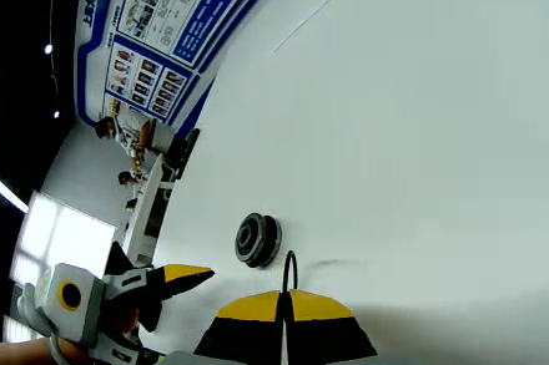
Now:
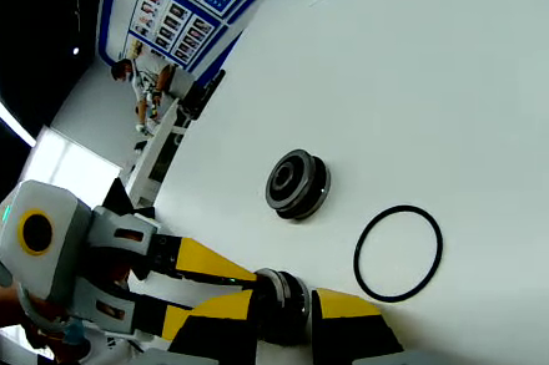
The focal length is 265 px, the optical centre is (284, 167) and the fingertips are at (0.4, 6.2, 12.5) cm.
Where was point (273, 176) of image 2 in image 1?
[238, 236]
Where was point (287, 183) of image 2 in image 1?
[248, 241]
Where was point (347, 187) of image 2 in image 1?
[297, 234]
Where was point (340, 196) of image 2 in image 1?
[291, 243]
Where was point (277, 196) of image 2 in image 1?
[243, 251]
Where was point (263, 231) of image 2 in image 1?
[237, 277]
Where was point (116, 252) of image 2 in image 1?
[125, 295]
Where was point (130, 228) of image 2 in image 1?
[132, 276]
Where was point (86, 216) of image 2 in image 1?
[101, 285]
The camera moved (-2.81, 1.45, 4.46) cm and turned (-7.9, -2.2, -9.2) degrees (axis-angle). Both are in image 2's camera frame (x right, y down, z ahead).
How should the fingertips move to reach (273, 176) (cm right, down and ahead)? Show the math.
Match in image 1: (238, 236)
Lens distortion: too large to triangulate
Estimated depth ≈ 17.2 cm
Right of the camera = (x - centre x) * depth / focal length = (273 - 284) * 17.2 / 265 = -0.7 cm
Down from the camera = (y - centre y) * depth / focal length = (176 - 167) * 17.2 / 265 = 0.6 cm
Offset = (right, down, depth) - fingertips = (-0.7, 0.6, 17.2) - (0.4, 6.2, 12.5) = (-1.1, -5.6, 4.7) cm
Between the fingers? no
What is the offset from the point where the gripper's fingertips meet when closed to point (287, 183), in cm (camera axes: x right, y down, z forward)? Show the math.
Match in image 1: (248, 241)
Lens distortion: too large to triangulate
Estimated depth ≈ 15.3 cm
Right of the camera = (x - centre x) * depth / focal length = (287 - 284) * 15.3 / 265 = 0.2 cm
Down from the camera = (y - centre y) * depth / focal length = (183 - 167) * 15.3 / 265 = 0.9 cm
Offset = (right, down, depth) - fingertips = (0.2, 0.9, 15.3) - (0.4, 6.2, 12.5) = (-0.2, -5.3, 2.8) cm
Between the fingers? no
